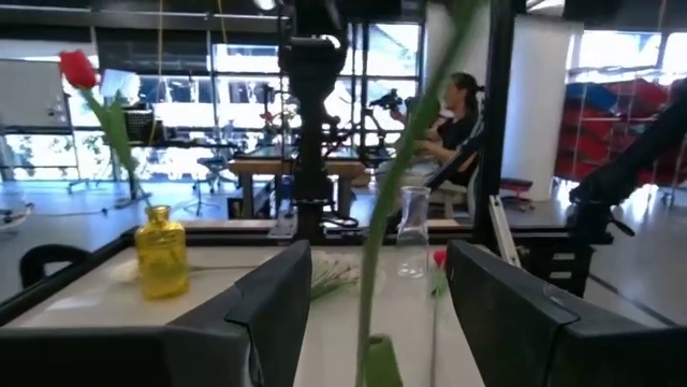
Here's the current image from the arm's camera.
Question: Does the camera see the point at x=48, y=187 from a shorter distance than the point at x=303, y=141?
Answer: No

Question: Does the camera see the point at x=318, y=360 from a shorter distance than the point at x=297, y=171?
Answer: Yes

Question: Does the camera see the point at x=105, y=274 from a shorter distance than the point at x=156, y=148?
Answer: Yes

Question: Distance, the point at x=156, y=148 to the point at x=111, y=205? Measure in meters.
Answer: 0.842 metres

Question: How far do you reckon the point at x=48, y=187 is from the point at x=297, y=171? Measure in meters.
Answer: 5.031 metres

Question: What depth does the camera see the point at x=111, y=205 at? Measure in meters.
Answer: 3.927 metres

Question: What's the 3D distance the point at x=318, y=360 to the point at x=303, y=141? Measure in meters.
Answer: 0.355 metres

